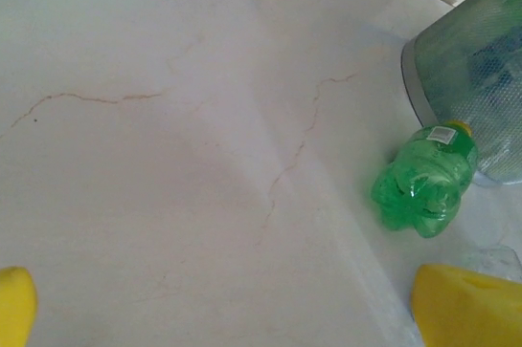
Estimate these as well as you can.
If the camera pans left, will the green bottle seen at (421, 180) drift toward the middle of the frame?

No.

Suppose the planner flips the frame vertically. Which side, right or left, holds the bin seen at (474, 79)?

Right.

